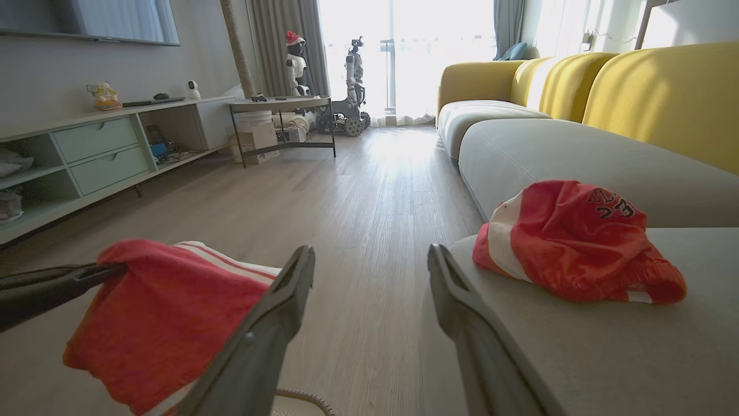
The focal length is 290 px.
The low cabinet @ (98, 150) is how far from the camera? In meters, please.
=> Roughly 1.37 metres from the viewpoint.
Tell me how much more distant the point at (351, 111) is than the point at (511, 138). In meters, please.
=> Approximately 2.21 metres.
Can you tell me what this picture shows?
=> A bright living room with a yellow and grey sofa, a long low TV cabinet, robots near the window, and red garments in the foreground, one of them held by a gripper.
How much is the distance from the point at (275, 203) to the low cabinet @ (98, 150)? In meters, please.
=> Roughly 0.88 metres in a straight line.
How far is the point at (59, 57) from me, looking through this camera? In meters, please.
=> Around 1.46 metres.
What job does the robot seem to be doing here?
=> It seems to be picking up red clothes in a living room.
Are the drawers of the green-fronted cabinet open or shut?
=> The drawers are shut.
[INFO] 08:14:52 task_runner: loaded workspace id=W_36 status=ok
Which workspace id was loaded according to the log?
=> W_36
